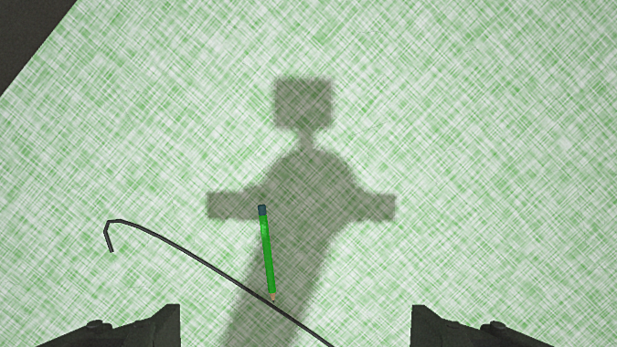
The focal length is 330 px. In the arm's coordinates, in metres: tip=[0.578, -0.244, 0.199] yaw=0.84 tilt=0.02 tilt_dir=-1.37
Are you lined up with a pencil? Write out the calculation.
Pencil: at (267, 250)
Going straight down, the gripper lands at: (293, 217)
Offset right in the picture ≈ -0.027 m
Offset up in the picture ≈ -0.035 m
Picture right, in the arm's axes = (cos(yaw), sin(yaw)) = (cos(0.84), sin(0.84)) = (0.667, 0.745)
Picture up, in the arm's axes = (-sin(yaw), cos(yaw)) = (-0.745, 0.667)
Move = offset right × picture right + offset up × picture up = -0.027 × (0.667, 0.745) + (-0.035) × (-0.745, 0.667) = (0.008, -0.043) m
Target = tip + move = (0.578, -0.244) + (0.008, -0.043) = (0.586, -0.287) m
Distance to move = √(0.008² + (-0.043)²) = 0.044 m
Lined up (within 0.02 m)? 0.044 ≥ 0.02, so no
